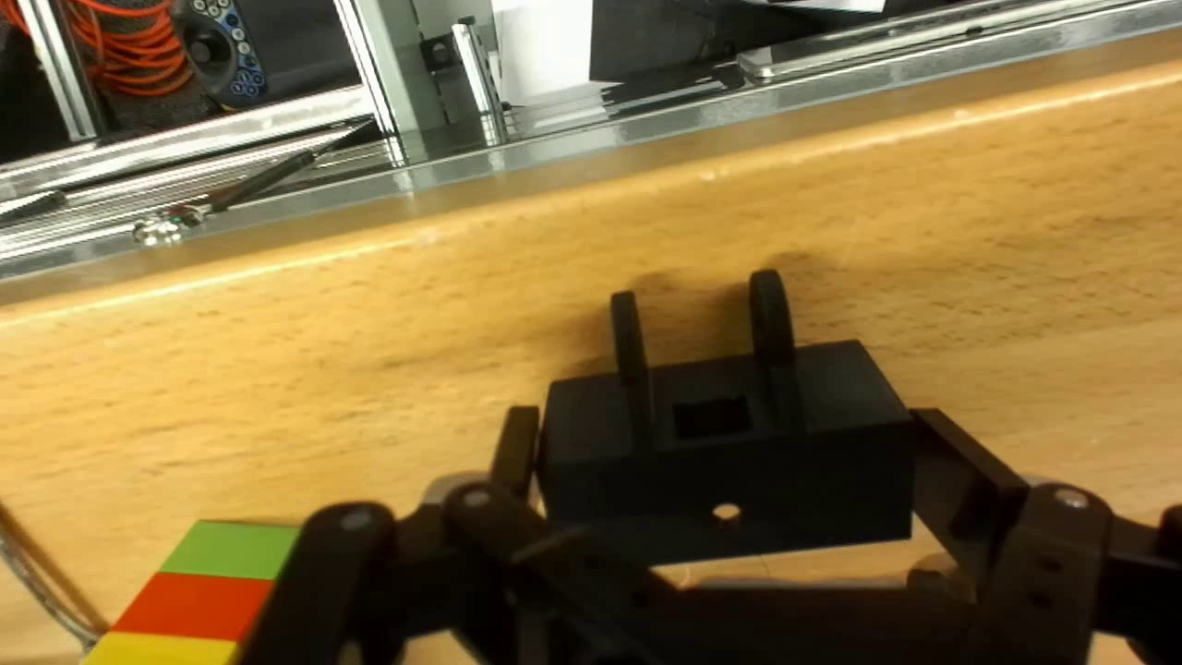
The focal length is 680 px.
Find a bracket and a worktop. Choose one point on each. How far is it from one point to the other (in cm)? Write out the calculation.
Bracket: pixel (725, 465), depth ≈ 13.2 cm
Worktop: pixel (351, 369), depth ≈ 17.1 cm
Offset in the image plane ≈ 8.8 cm
Depth offset = 17.1 − 13.2 = 3.9 cm
Straight-line distance = √(offset in the image plane² + depth offset²) = √(8.8² + 3.9²) = 9.6 cm
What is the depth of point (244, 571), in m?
0.181
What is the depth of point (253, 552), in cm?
18.6
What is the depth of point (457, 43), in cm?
32.4
